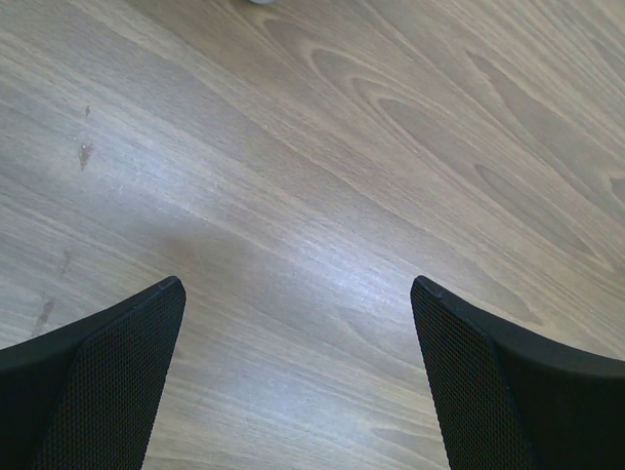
Tell me by how much the point at 477,39 is farther from the camera than the point at 96,30. Roughly is fine.
About 88 millimeters.
Tell me by how much the point at 120,50 is farther from the camera than the point at 508,395. Roughly is fine.
About 152 millimeters.
I'd like the distance from the camera to the point at 542,307. Roughly is fine.
About 342 millimeters.
How far back from the lens is the point at 432,163? Roughly is fine.
About 301 millimeters.
Please tell me the depth of the point at 518,2 as seen from the camera. Roughly is fine.
About 325 millimeters.
How far apart are the point at 432,163 and the point at 518,2 in real space, point to point? Roughly is fine.
About 159 millimeters.
Report the point-to-point distance between the point at 120,50 and the point at 477,39. Roughly is fine.
About 259 millimeters.
